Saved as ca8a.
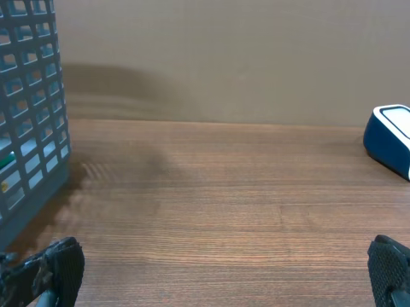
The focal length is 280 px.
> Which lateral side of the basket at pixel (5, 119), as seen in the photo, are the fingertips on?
right
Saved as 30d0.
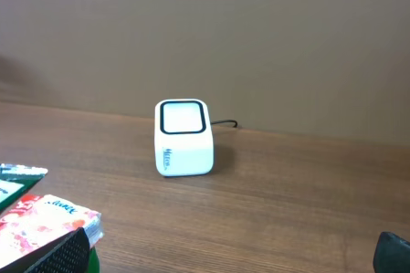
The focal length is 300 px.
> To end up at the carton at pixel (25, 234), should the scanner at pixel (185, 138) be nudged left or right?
left
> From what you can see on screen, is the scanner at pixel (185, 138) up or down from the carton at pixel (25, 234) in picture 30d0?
up
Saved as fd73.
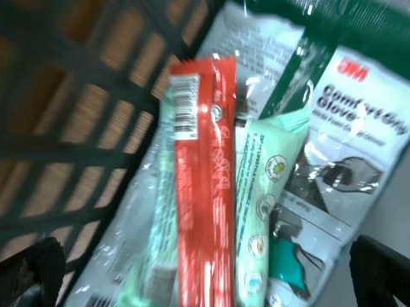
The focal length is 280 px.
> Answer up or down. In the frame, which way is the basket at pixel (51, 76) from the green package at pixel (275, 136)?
up
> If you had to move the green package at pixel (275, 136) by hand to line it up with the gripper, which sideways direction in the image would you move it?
left
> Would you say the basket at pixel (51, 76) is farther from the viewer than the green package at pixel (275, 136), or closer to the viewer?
closer
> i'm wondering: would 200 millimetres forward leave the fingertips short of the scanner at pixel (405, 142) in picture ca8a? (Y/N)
Y
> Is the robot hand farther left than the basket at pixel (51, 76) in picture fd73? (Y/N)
N
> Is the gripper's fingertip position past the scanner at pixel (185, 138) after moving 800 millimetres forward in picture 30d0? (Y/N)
Y
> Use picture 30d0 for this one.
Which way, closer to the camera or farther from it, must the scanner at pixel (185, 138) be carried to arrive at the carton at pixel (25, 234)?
closer
